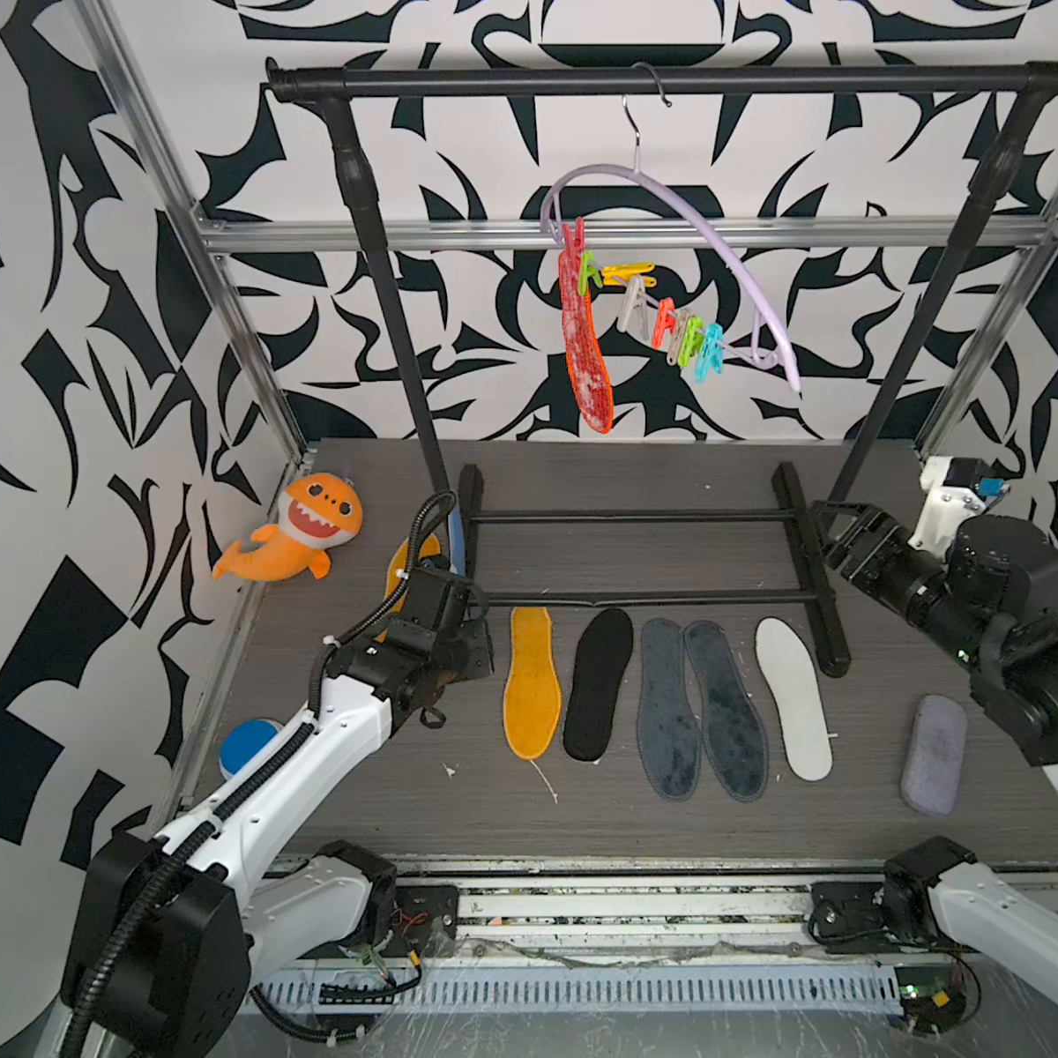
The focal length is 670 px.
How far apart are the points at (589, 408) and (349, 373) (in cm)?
50.1
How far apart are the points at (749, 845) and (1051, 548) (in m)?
0.537
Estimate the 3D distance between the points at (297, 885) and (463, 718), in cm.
35.7
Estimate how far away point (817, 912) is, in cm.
75.7
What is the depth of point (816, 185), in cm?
91.3
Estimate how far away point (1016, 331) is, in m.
1.051
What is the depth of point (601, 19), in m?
0.765
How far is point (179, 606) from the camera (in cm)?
94.5
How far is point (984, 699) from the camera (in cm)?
48.0
